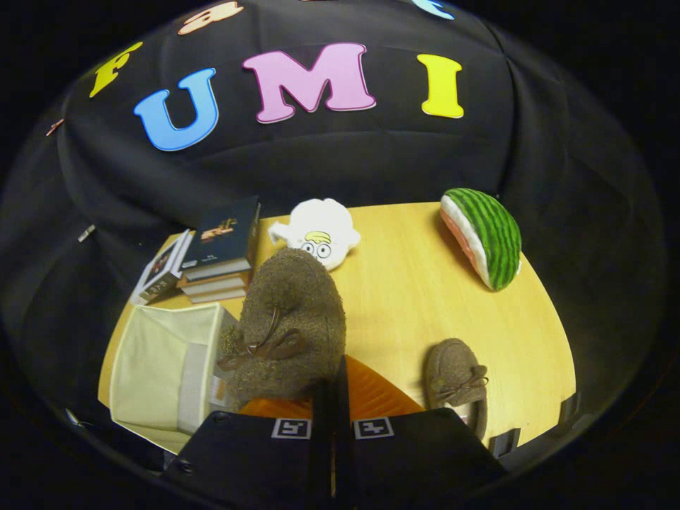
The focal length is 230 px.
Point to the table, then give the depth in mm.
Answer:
(412, 298), 431 mm

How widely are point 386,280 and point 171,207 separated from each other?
0.826 meters

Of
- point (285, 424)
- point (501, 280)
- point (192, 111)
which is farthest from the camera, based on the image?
point (192, 111)

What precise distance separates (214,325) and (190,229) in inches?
29.73

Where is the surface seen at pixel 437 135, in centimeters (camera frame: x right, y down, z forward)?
(33.9, -47.6, 65.5)

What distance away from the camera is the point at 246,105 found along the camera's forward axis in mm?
520

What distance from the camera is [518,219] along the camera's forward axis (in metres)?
0.766

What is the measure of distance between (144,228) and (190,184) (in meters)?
0.334

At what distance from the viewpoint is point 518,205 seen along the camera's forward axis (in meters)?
0.749

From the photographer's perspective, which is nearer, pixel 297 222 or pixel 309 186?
pixel 297 222

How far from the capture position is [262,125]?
1.904ft

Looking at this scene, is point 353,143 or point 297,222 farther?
point 353,143

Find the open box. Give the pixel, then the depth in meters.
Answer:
(158, 372), 0.266 meters

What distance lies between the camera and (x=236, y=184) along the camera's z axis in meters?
0.713

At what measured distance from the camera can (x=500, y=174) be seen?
0.777 meters

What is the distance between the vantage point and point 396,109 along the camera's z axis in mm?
581

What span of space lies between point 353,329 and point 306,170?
589mm

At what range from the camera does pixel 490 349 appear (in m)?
0.315

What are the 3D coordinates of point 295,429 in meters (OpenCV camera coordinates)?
(-0.014, 0.066, 0.055)
